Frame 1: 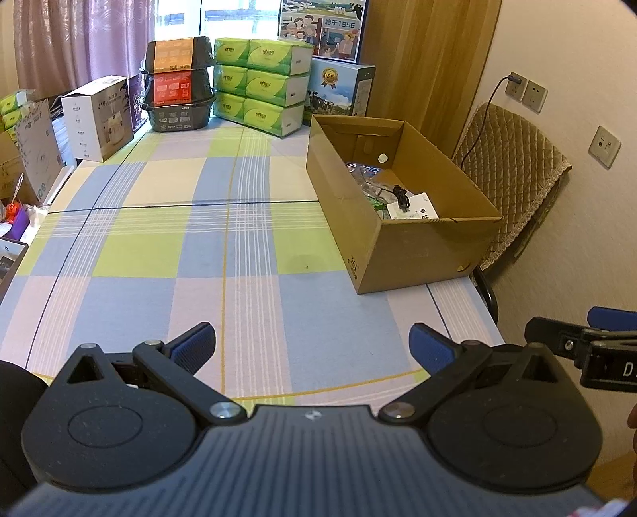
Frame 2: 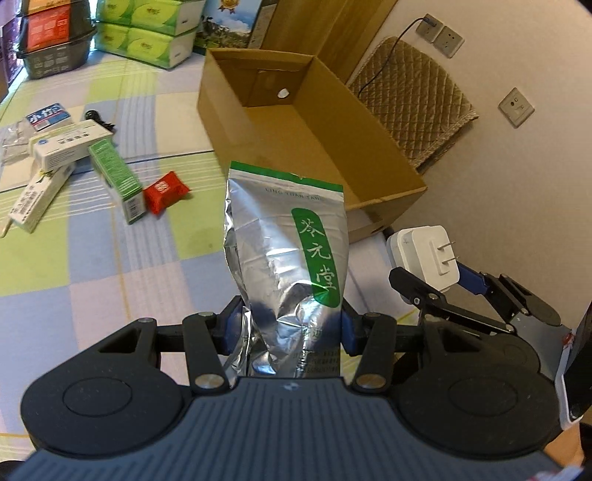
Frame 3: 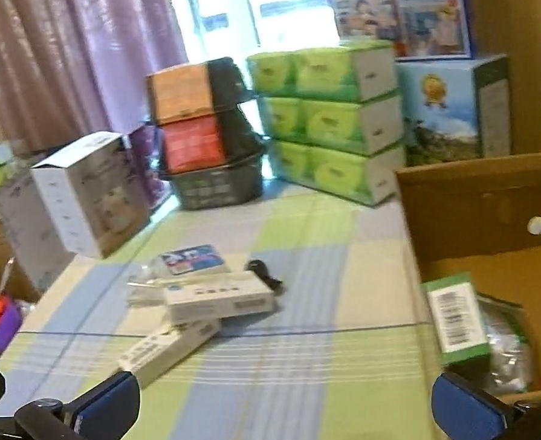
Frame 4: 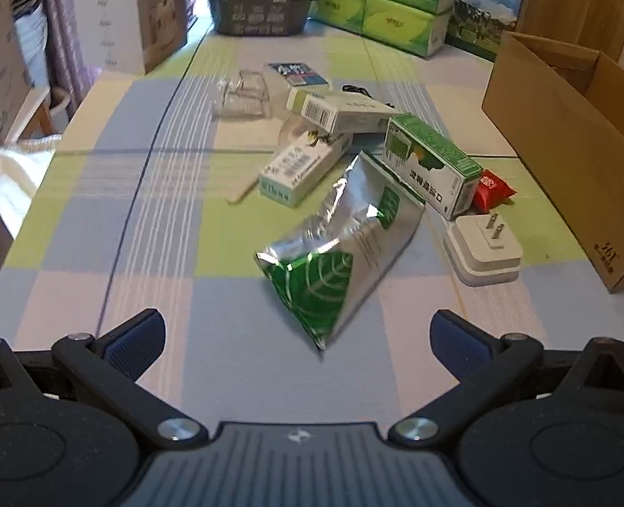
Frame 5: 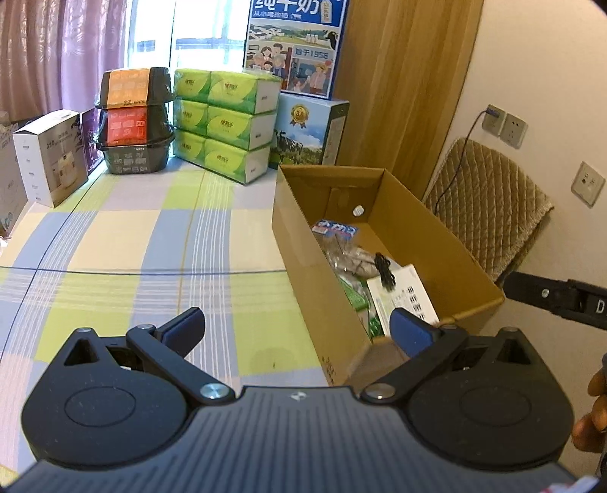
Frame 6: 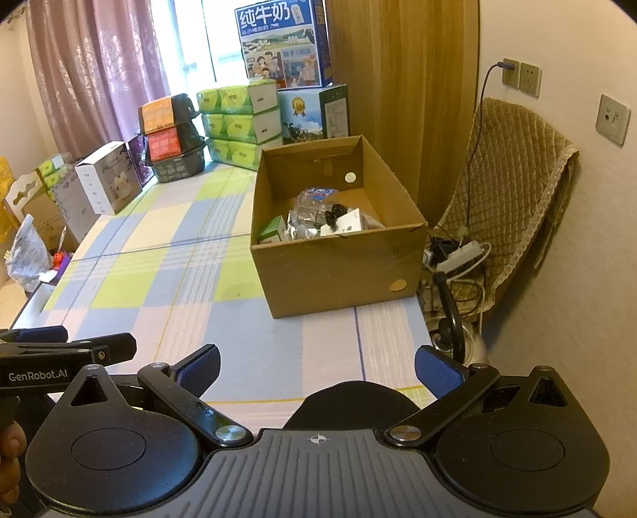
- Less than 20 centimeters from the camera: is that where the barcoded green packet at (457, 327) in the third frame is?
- no
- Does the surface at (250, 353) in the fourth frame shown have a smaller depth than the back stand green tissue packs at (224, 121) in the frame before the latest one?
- yes
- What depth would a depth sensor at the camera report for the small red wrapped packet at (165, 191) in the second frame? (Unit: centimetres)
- about 32.6 centimeters
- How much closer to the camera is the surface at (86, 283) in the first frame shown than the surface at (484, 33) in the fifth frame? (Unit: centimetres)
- 25.9 centimeters
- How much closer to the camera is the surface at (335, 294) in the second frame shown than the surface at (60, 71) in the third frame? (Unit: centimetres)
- 154.4 centimeters
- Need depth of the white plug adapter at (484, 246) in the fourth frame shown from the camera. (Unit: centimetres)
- about 32.9 centimeters
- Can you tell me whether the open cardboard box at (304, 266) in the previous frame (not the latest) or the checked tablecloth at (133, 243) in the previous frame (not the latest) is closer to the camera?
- the open cardboard box
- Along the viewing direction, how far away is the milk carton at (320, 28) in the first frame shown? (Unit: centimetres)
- about 60.4 centimeters
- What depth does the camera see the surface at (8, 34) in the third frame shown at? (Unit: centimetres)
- about 167.0 centimeters
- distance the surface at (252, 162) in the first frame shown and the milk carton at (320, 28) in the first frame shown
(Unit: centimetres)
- about 40.8 centimeters
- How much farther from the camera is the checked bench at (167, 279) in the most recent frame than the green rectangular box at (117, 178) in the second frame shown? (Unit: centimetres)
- 23.9 centimeters
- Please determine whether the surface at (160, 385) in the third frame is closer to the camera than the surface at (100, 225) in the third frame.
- yes
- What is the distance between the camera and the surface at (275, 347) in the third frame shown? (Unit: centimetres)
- about 48.1 centimeters
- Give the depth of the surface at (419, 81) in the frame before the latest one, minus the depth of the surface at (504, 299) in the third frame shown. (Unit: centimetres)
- 28.9 centimeters
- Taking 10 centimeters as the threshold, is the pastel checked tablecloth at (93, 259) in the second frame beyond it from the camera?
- yes
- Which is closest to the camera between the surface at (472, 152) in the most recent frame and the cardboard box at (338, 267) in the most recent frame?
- the cardboard box at (338, 267) in the most recent frame
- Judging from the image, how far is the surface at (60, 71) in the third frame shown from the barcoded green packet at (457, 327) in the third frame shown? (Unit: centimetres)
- about 186.3 centimeters
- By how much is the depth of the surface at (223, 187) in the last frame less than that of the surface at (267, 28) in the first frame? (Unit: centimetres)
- 70.6 centimeters
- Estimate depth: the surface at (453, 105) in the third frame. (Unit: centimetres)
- about 62.6 centimeters
